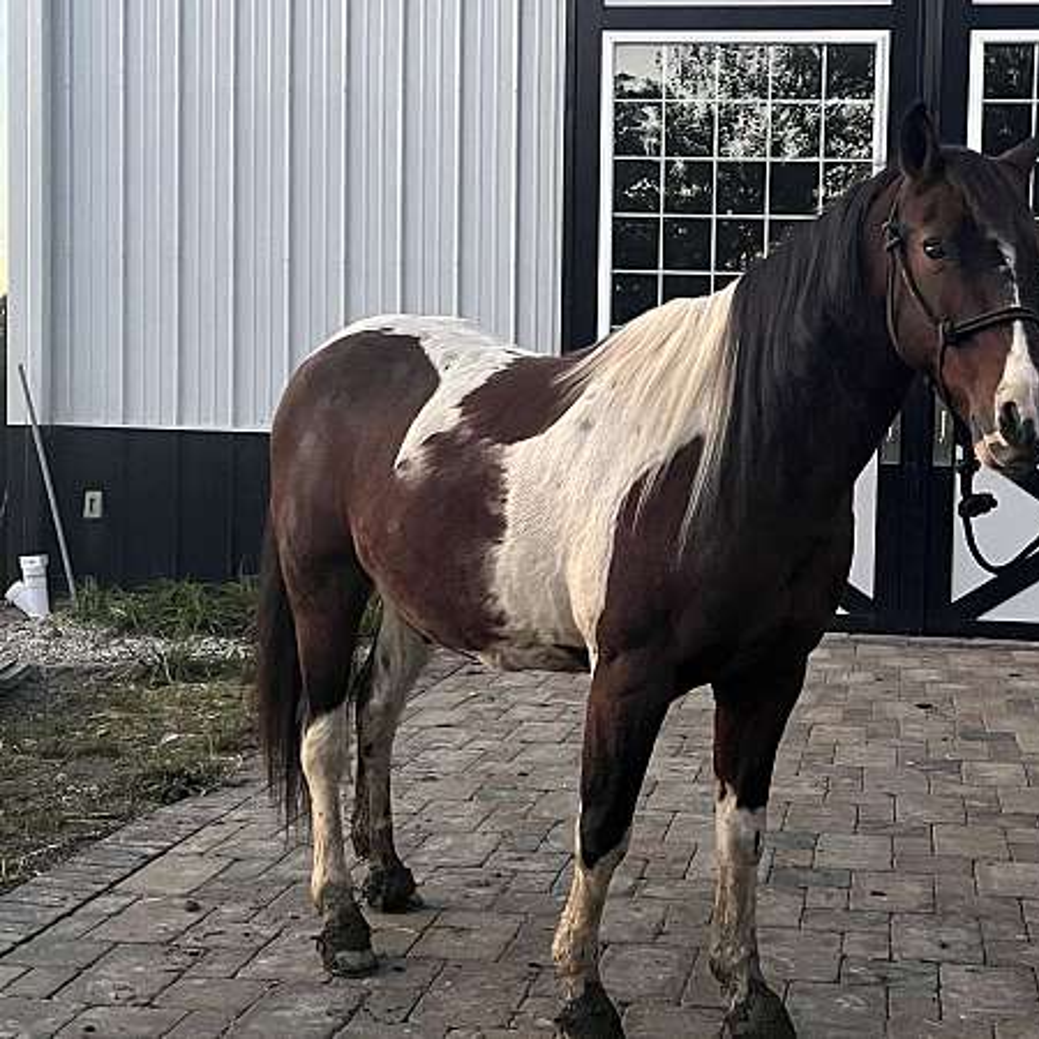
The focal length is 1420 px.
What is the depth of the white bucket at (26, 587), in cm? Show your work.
Opposite edges: (30, 554), (30, 617)
Actual span: about 36.7 cm
Span in pixels = 617 - 554 = 63 px
Depth = focal length * actual span / span in pixels = 1420 * 36.7 / 63 = 827.2 cm
